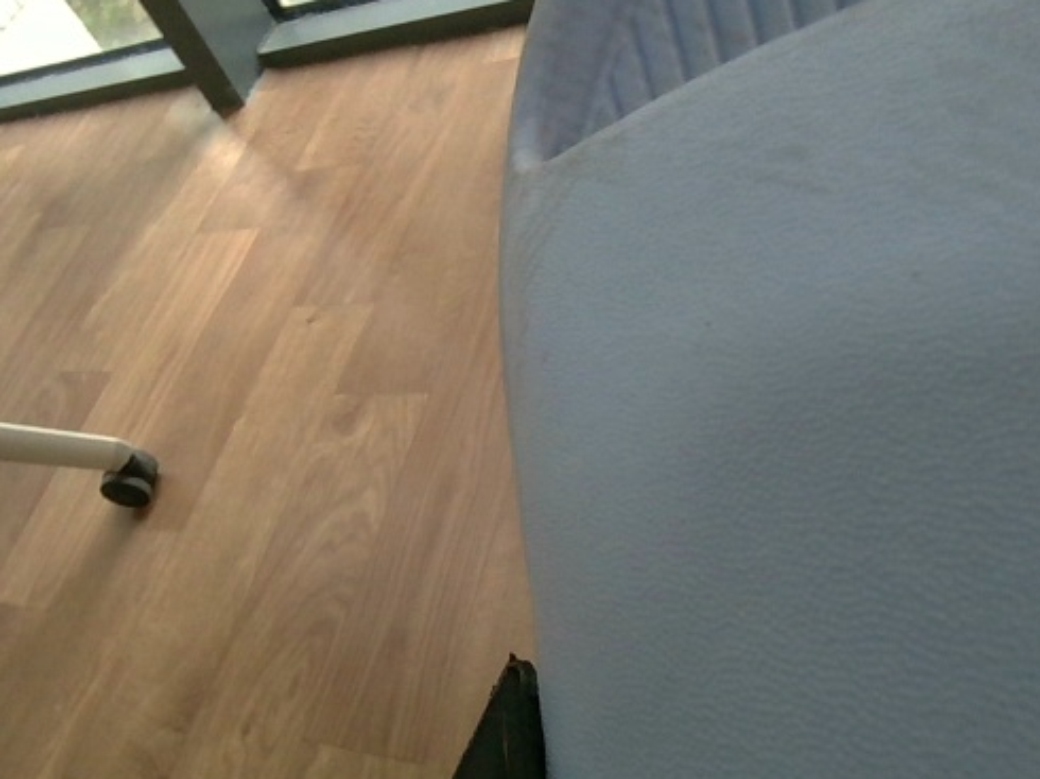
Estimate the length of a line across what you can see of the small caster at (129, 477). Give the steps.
Physical span ≈ 5.7 cm
Edges: (124, 506), (135, 450)
Apparent span = √((135 - 124)² + (506 - 450)²) = 57 px
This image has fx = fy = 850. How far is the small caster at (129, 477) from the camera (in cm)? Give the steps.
Depth = focal length · physical span / apparent span = 850 · 5.7 / 57 = 85.0 cm
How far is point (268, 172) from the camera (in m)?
1.067
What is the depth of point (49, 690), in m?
0.776
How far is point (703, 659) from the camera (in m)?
0.069
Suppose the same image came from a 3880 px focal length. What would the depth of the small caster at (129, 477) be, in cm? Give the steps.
Depth = focal length · physical span / apparent span = 3880 · 5.7 / 57 = 388.0 cm
